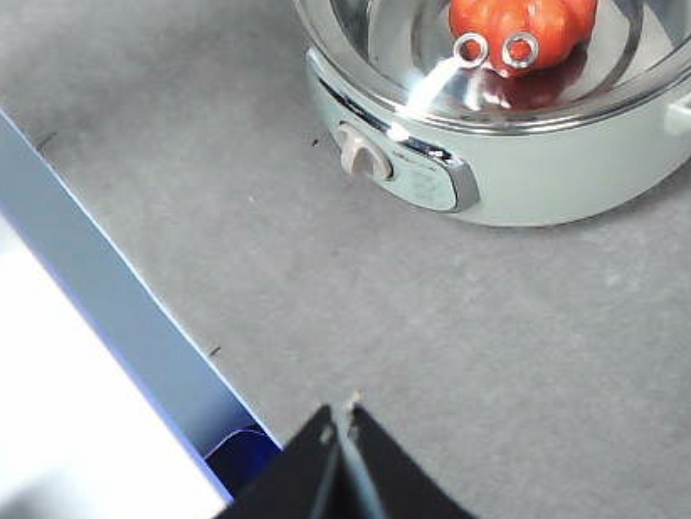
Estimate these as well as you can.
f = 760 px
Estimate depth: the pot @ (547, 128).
34.3 cm
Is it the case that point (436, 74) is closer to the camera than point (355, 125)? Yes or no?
no
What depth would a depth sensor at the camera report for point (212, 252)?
50.8 cm
